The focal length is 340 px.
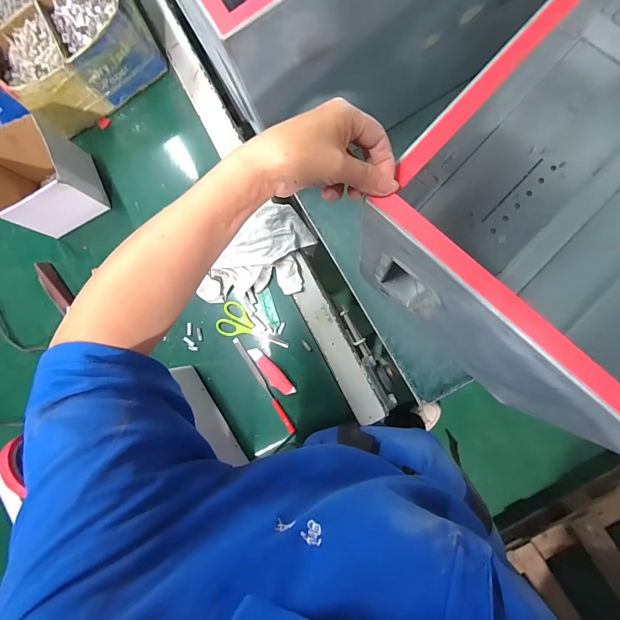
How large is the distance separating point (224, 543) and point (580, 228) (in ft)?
2.109

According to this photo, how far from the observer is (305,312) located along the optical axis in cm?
57.6

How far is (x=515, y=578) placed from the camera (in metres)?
0.249

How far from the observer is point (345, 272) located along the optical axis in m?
0.593

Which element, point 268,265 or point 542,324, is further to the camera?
point 268,265

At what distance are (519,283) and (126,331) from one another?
0.548 meters

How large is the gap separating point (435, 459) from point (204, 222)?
0.422 m

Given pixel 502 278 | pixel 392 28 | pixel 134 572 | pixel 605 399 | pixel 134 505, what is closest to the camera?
pixel 134 572

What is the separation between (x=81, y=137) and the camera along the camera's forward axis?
2.250 ft

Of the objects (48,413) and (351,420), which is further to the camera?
(351,420)

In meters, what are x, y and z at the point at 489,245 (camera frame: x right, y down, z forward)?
(0.290, -0.104, 0.556)

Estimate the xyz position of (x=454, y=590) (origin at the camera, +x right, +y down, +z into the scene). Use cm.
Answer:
(9.2, 17.9, 21.9)

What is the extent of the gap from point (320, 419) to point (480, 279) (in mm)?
384

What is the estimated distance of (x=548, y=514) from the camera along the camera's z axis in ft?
3.745

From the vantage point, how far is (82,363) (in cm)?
23.4

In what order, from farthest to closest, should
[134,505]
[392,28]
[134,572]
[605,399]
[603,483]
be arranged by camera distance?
[603,483] > [392,28] > [605,399] > [134,505] > [134,572]

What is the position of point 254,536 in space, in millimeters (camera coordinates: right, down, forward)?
(-35, 144, 219)

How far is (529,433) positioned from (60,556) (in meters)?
1.363

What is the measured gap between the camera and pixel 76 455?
0.668 feet

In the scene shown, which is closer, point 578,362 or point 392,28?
point 578,362

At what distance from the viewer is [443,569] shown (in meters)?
0.228

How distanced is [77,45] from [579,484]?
1.664m

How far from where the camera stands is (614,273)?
52.2cm
